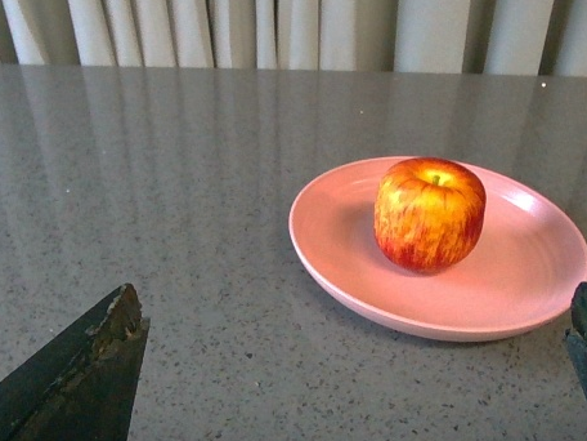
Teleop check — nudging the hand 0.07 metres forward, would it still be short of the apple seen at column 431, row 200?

Yes.

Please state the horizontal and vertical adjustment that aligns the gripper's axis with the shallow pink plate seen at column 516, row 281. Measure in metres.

Shift 0.131 metres to the right and 0.151 metres down.

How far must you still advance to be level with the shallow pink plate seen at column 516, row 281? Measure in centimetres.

17.7 centimetres in the pointing direction.

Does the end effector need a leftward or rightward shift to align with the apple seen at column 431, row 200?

Looks like right.

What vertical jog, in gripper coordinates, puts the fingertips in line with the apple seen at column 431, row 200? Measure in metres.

In the gripper's own frame, the vertical correction needed to align with the apple seen at column 431, row 200 is 0.089 metres down.

